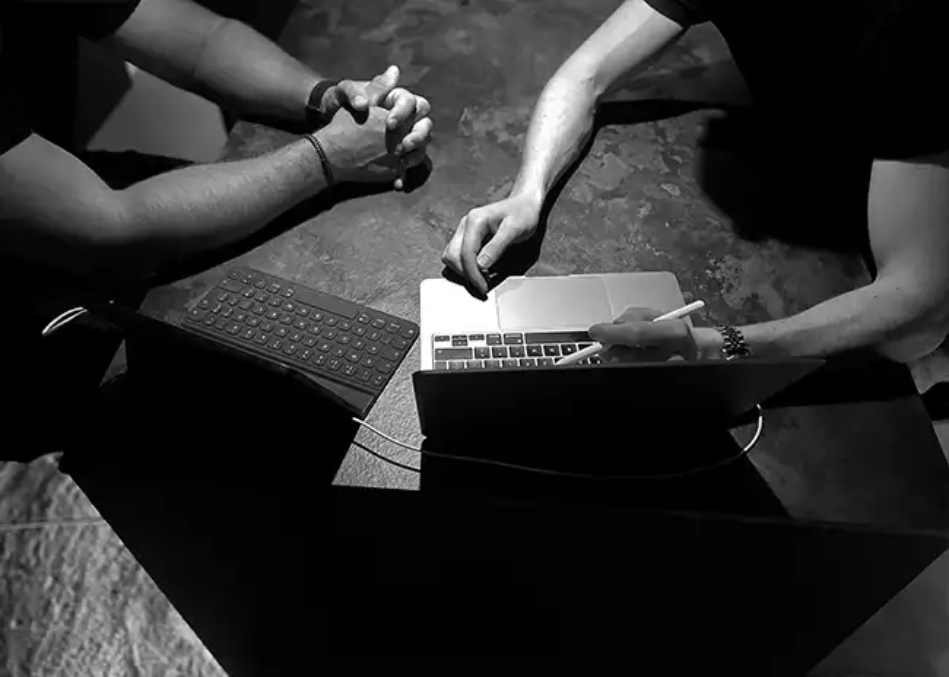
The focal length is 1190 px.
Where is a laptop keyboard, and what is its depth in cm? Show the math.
Position in the image: (508, 349)
Endpoints: (432, 352), (592, 343)
Span in pixels = sqrt((592 - 432)^2 + (352 - 343)^2) = 160 px
Physical span: about 14.9 cm
Distance from the camera = focal length * physical span / span in pixels = 1190 * 14.9 / 160 = 110.8 cm
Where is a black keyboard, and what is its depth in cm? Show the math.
Position in the image: (304, 329)
Endpoints: (202, 299), (403, 358)
Span in pixels = sqrt((403 - 202)^2 + (358 - 299)^2) = 209 px
Physical span: about 19.9 cm
Distance from the camera = focal length * physical span / span in pixels = 1190 * 19.9 / 209 = 113.3 cm
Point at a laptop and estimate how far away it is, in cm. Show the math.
Position in the image: (568, 387)
Endpoints: (422, 358), (813, 369)
Span in pixels = sqrt((813 - 422)^2 + (369 - 358)^2) = 391 px
Physical span: about 34.5 cm
Distance from the camera = focal length * physical span / span in pixels = 1190 * 34.5 / 391 = 105.0 cm
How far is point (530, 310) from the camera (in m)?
1.154
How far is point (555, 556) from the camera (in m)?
1.094
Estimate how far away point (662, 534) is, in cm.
104.6
